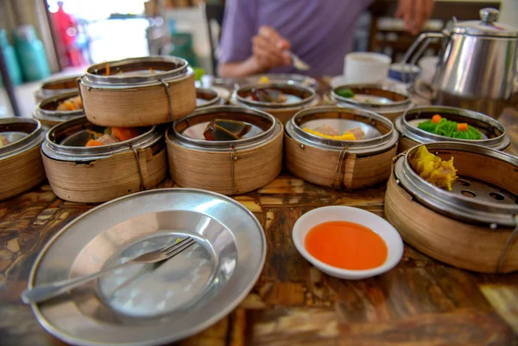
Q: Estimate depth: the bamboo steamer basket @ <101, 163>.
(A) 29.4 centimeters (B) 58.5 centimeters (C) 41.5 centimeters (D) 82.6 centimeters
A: (C)
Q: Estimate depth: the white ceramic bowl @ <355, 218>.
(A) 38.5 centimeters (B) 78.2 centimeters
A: (A)
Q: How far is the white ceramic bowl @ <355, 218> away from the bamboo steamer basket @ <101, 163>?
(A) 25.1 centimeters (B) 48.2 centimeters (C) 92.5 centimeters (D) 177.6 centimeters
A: (A)
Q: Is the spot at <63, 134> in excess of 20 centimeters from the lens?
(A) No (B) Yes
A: (B)
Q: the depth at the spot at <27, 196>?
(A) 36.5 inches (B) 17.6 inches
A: (B)
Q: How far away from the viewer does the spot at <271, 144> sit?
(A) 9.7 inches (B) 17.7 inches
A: (B)
